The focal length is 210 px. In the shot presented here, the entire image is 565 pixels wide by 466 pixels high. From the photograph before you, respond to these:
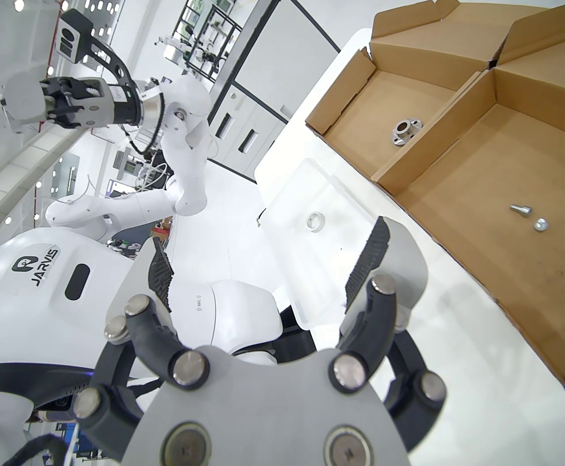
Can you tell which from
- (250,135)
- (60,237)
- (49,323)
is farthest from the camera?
(250,135)

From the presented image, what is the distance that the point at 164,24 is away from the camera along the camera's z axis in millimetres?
4009

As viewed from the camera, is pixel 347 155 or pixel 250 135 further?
pixel 250 135

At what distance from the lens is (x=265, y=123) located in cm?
99.8

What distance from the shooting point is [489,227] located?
0.254 meters

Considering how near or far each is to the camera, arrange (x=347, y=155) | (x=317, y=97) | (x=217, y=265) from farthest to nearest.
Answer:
(x=217, y=265) → (x=317, y=97) → (x=347, y=155)

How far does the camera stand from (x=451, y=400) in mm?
232

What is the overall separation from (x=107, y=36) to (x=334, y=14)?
4.936 metres

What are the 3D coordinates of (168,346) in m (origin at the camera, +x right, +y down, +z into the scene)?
(-0.031, 0.038, 0.066)

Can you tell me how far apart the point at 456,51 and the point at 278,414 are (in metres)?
0.506

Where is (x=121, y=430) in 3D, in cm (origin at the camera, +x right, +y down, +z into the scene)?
(-3.9, 5.5, 5.2)

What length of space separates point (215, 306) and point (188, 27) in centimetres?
542.5

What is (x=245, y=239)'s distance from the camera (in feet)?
7.604

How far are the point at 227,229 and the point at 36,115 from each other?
2547 millimetres

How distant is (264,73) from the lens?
85.3 centimetres

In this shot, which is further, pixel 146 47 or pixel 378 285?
pixel 146 47

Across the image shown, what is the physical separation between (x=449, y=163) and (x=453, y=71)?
158 mm

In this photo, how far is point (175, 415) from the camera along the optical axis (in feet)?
0.157

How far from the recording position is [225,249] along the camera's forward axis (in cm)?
264.9

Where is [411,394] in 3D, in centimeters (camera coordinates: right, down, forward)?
(4.1, 4.8, 5.6)

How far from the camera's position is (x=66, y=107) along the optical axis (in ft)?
0.837

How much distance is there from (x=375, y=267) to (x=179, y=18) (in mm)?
5862

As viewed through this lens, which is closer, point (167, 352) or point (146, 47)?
point (167, 352)
